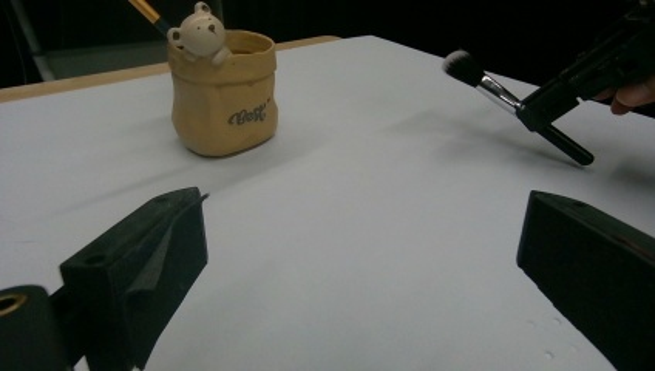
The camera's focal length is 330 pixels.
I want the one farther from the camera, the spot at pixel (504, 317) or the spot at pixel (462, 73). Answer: the spot at pixel (462, 73)
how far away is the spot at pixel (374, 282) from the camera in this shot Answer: around 18.2 centimeters
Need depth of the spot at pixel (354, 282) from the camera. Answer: around 18.1 centimeters
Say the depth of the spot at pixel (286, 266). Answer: around 18.6 centimeters
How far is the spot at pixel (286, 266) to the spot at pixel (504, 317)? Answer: around 11.7 centimeters
